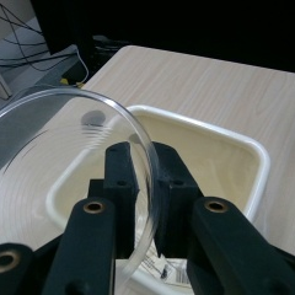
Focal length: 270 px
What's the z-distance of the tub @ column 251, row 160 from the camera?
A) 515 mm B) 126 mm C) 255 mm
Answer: C
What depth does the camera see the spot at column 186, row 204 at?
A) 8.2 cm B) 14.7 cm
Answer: A
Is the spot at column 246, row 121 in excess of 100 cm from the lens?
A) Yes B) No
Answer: B
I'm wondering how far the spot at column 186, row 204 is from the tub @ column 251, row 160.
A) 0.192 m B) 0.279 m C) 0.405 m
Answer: A
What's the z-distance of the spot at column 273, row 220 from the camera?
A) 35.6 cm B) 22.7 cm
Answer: A
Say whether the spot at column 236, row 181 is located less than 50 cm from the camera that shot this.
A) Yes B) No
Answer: A
